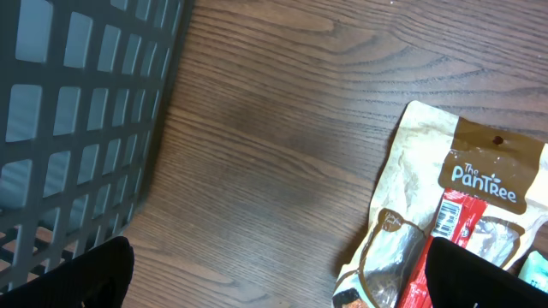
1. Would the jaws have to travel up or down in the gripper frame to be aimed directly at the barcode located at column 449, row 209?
down
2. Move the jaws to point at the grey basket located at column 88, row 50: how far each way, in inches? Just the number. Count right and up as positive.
[-3.7, +2.3]
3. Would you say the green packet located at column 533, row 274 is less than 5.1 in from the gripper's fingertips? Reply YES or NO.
NO
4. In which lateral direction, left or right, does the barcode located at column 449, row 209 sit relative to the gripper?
right
